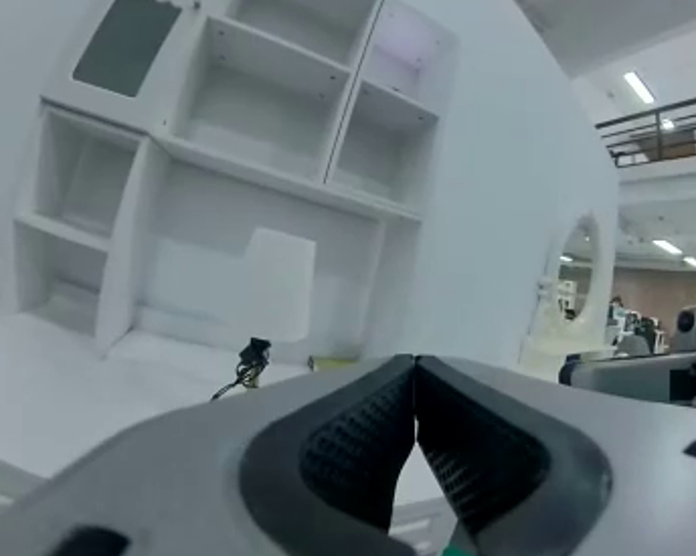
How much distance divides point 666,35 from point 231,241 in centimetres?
562.7

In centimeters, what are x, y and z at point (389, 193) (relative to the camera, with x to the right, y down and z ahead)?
(13.6, -28.6, 100.0)

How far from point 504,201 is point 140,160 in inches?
49.84

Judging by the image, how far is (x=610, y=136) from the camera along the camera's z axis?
9.975ft

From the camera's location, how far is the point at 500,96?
1092 mm

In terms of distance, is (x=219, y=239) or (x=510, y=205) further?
(x=510, y=205)

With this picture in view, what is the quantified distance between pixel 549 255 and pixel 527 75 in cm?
95.6

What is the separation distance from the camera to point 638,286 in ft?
16.67

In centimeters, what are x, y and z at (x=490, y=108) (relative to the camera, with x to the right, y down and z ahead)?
(60.1, -72.3, 107.7)

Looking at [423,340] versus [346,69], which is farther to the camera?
[423,340]

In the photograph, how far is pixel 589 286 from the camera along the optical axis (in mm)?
1522

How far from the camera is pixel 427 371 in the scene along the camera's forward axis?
0.338 ft

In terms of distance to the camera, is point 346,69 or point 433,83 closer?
point 346,69

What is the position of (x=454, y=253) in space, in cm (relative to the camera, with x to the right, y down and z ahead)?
(39.6, -8.3, 110.2)

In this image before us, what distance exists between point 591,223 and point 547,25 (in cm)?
498.1

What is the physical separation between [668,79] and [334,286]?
6969 mm

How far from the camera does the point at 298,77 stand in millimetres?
758

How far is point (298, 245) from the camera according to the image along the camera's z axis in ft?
1.69

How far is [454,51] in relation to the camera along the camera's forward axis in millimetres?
768

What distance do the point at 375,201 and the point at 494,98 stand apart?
89.0cm

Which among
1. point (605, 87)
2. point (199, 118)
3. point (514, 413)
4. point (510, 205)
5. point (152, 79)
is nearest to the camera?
point (514, 413)

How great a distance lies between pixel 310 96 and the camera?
33.59 inches

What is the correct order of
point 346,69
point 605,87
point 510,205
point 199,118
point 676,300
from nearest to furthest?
point 346,69 → point 199,118 → point 510,205 → point 605,87 → point 676,300
